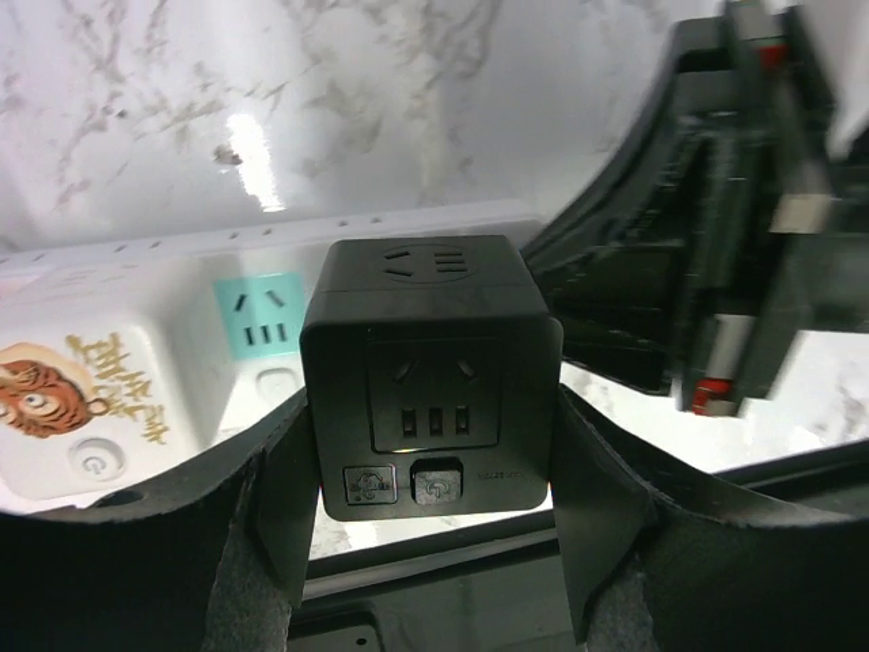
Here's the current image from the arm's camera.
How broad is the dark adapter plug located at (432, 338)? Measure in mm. 57
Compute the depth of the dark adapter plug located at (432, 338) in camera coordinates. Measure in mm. 116
